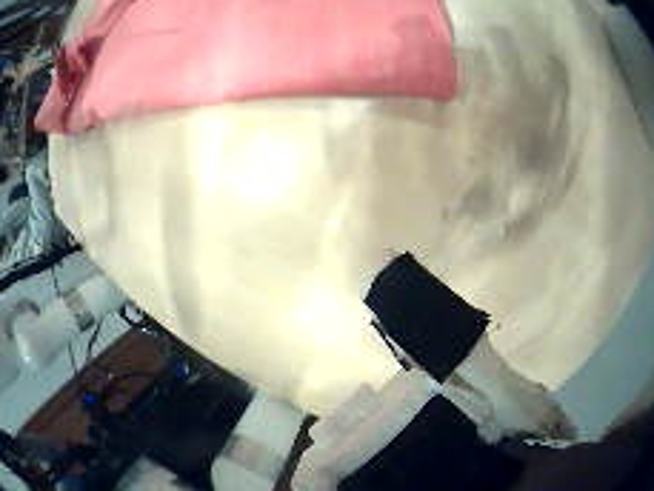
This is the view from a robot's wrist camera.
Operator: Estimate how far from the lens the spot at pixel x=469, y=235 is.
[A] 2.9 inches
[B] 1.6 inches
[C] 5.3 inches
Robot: [C] 5.3 inches
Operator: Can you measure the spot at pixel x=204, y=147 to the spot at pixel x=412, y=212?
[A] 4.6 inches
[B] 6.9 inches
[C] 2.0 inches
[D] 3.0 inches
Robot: [B] 6.9 inches
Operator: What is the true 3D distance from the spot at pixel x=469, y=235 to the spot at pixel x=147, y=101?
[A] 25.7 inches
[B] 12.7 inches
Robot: [B] 12.7 inches
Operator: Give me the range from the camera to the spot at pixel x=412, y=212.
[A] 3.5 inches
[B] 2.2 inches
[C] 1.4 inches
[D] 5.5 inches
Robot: [D] 5.5 inches
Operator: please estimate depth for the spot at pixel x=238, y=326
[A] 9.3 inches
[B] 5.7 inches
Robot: [A] 9.3 inches
